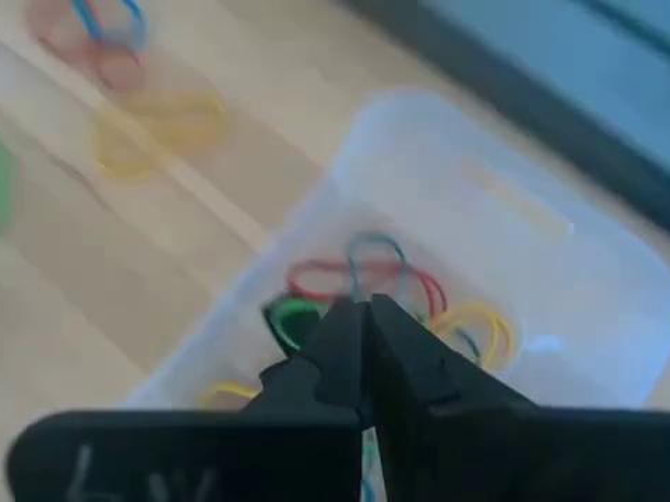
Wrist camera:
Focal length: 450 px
Q1. Say the depth of the spot at (479, 402). Tell me briefly.
A1. That's 6.2 cm.

Q2. Length of the straight line joining the spot at (120, 149) and the bin at (515, 280)? Tell me briefly.
A2. Estimated: 23.0 cm.

Q3. What's the depth of the bin at (515, 280) in this frame? Tell me briefly.
A3. The bin at (515, 280) sits about 25.4 cm away.

Q4. how far away is the spot at (582, 89) from the camera in this shot
Tell me briefly.
A4. That's 29.2 cm.

Q5. Find the real distance, not the image one, between the spot at (443, 126) and the spot at (479, 402). Tell me briefly.
A5. approx 24.0 cm

Q6. does the spot at (57, 250) exceed 9.8 cm in distance from the camera
A6. yes

Q7. The spot at (14, 400) to the spot at (339, 96), how far? Tell me briefly.
A7. About 23.6 cm.

Q8. Could you estimate how far the spot at (339, 96) is from the camera? Tell me briefly.
A8. 27.4 cm, roughly.

